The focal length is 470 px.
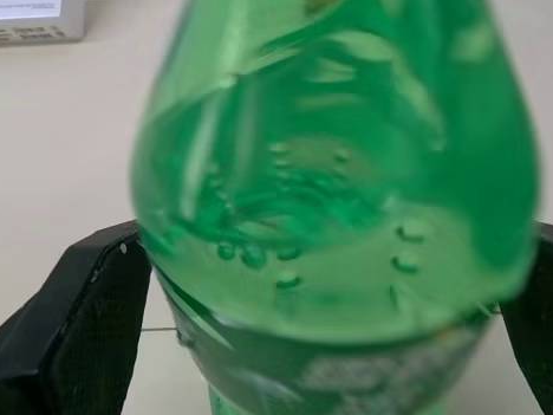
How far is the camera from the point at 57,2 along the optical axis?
0.338 m

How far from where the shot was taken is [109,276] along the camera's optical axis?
0.073 m

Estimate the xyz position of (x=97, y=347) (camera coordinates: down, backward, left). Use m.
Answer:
(0.020, -0.069, 0.026)

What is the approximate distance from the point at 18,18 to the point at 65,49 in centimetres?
3.8

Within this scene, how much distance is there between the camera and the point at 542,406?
0.262ft

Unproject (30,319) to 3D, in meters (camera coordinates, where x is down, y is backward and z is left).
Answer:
(0.015, -0.063, 0.033)

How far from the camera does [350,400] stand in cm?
7.0

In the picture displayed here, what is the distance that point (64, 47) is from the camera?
0.359m

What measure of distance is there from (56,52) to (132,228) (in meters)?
0.331

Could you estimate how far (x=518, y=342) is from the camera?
86 millimetres

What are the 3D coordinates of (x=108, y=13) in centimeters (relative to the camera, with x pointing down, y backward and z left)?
(-16.8, -39.6, 14.6)

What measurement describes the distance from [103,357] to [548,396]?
0.072m

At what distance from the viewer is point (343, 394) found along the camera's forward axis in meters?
0.069

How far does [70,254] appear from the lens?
7.5 cm

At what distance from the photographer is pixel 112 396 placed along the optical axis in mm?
75
